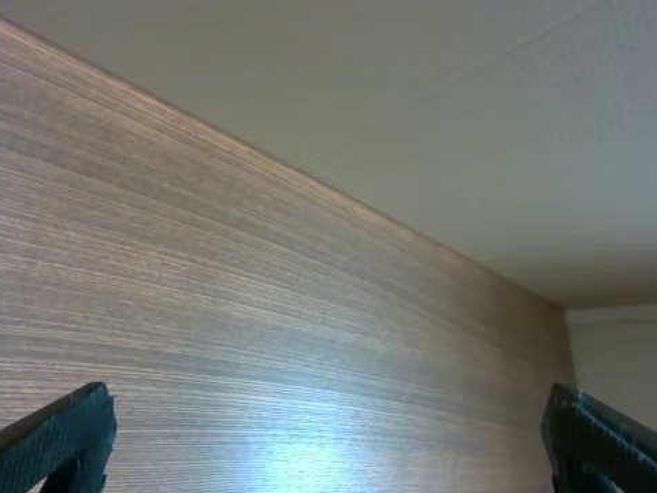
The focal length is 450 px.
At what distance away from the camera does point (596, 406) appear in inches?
3.12

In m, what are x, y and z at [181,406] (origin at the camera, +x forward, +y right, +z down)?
(0.344, -0.114, 0.124)

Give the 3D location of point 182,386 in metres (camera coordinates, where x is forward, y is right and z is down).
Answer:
(0.349, -0.114, 0.110)

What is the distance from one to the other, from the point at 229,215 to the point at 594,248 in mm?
508

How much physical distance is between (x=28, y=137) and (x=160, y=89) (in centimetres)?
11.4

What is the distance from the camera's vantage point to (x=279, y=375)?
412 millimetres

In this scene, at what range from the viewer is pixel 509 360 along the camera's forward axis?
719 mm

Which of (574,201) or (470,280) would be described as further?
(470,280)

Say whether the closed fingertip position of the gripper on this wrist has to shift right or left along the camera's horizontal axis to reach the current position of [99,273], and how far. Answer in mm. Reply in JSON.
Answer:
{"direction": "left", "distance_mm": 169}

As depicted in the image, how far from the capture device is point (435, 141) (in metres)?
0.423

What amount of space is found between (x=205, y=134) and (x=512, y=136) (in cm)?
28.6

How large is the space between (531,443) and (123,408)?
2.090 ft

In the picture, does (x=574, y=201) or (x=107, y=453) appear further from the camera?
(x=574, y=201)

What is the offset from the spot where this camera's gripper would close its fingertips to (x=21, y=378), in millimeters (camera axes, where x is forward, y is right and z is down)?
(185, -195, 50)

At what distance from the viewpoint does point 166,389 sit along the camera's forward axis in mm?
339

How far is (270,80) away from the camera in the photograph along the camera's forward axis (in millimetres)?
366

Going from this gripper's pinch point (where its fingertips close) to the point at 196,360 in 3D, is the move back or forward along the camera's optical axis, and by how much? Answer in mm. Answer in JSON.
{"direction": "forward", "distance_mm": 266}

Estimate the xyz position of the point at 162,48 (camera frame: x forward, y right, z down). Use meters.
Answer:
(0.342, -0.128, -0.153)

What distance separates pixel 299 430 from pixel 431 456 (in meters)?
0.206

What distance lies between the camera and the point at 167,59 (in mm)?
353

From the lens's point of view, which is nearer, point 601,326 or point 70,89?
point 70,89

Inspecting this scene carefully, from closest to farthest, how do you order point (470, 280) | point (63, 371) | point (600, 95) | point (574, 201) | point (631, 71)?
point (63, 371) → point (631, 71) → point (600, 95) → point (574, 201) → point (470, 280)

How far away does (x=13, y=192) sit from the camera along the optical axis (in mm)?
304

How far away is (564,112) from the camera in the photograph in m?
0.367

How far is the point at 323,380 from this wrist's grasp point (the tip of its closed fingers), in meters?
0.365

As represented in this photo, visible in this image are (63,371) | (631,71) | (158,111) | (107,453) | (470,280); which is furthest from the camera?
(470,280)

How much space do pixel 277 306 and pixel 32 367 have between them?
8.05 inches
